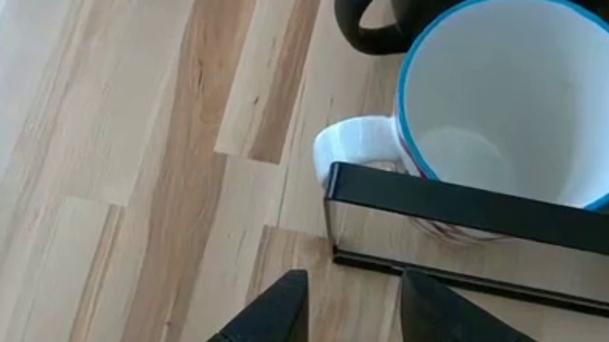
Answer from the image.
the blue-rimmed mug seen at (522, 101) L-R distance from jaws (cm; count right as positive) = 8.0
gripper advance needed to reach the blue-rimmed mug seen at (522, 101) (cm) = 12.5
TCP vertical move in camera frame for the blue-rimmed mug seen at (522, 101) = up
